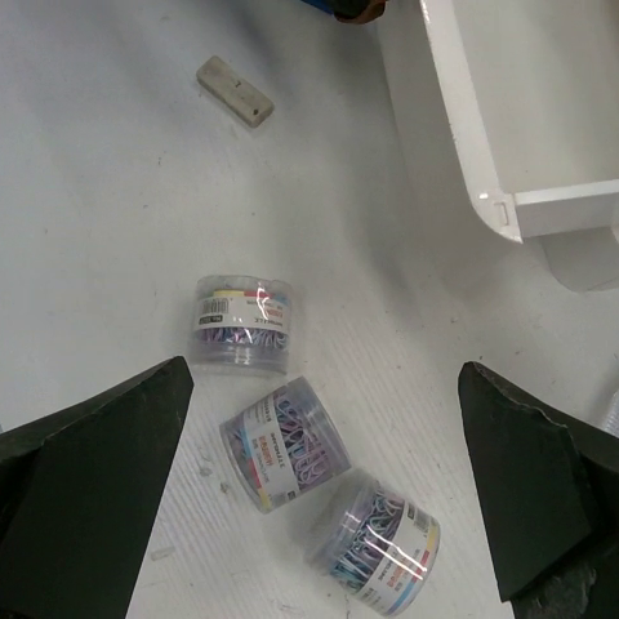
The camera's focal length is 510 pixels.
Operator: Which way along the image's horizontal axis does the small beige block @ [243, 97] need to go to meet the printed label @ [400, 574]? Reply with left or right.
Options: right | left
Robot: right
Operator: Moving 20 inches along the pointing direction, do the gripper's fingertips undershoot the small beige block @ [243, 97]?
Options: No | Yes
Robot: No
